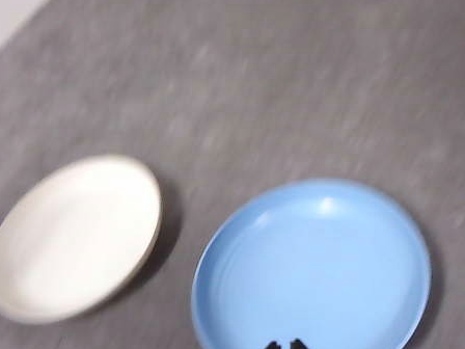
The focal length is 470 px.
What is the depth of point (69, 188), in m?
0.541
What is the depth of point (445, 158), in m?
0.445
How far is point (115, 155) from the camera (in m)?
0.577
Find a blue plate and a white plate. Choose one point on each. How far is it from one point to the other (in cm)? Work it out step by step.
Blue plate: pixel (320, 263), depth: about 41.5 cm
White plate: pixel (80, 234), depth: about 51.4 cm
Gap in the image plane: about 25.6 cm
Depth gap = 51.4 - 41.5 = 9.9 cm
Distance = sqrt(gap in the image plane^2 + depth gap^2) = sqrt(25.6^2 + 9.9^2) = 27.4 cm
